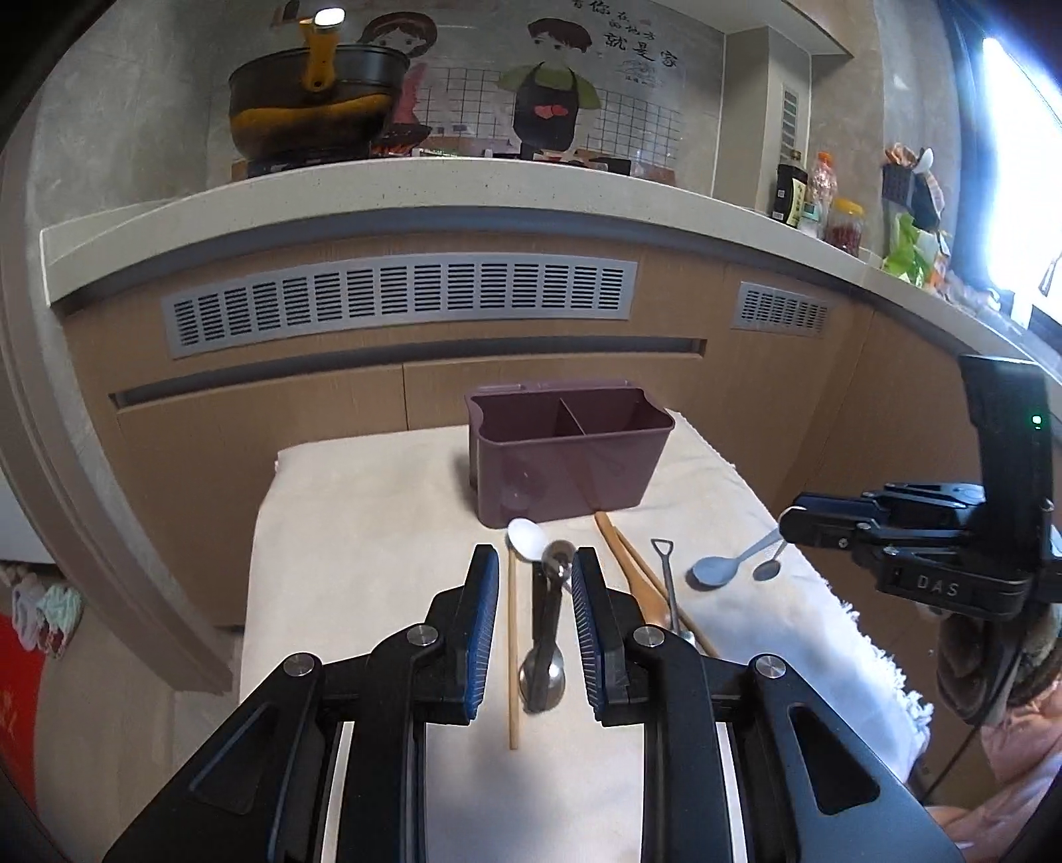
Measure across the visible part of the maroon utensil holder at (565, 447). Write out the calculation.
Physical size ≈ 13.6 cm
Opposite edges: (566, 381), (577, 516)
Apparent size = √((577 - 566)² + (516 - 381)²) = 135 px
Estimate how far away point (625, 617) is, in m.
0.087
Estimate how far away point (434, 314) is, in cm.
44.0
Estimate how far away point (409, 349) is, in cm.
46.7
